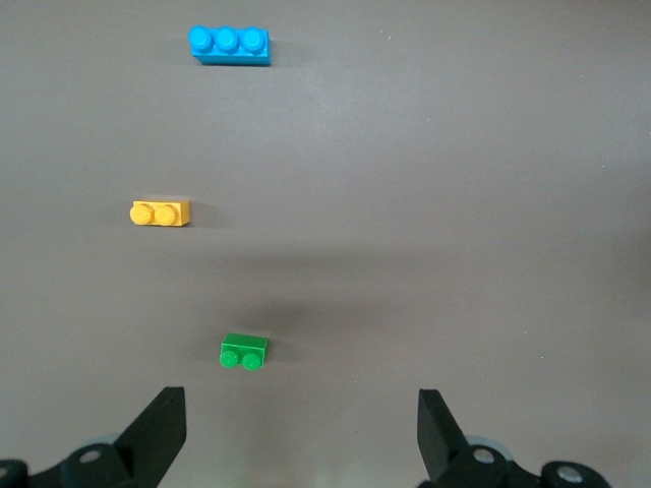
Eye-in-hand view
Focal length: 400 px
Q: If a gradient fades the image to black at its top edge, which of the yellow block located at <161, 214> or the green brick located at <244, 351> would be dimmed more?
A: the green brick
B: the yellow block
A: B
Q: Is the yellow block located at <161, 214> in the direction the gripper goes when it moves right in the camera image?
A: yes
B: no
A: B
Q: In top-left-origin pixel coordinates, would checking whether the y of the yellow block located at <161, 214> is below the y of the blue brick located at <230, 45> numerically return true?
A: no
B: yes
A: A
